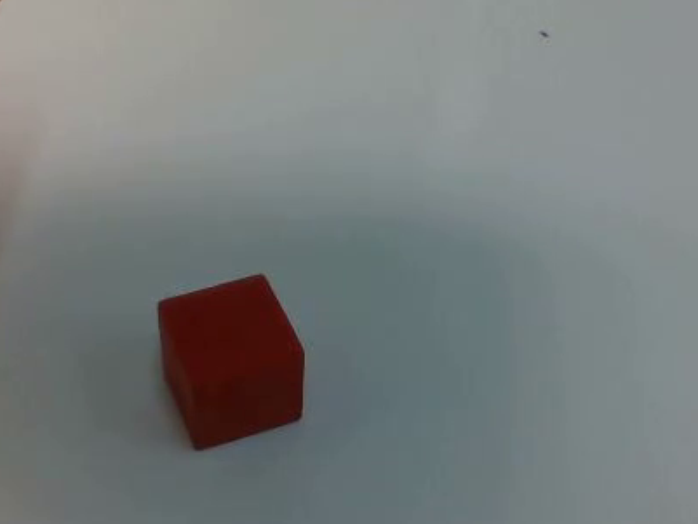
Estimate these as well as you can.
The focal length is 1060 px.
farther target (pixel 147,0, pixel 606,307)	pixel 147,0
the cube at 232,359 z-depth (m)	0.428
pixel 192,310 distance from lens (m)	0.447
pixel 597,235 observed depth (m)	0.563
pixel 530,413 camera distance (m)	0.478
nearest pick (pixel 354,129, pixel 540,429)	pixel 540,429
Distance (pixel 597,235, the cube at 232,359) (m)	0.228
dist pixel 354,129 to pixel 147,0 (m)	0.189
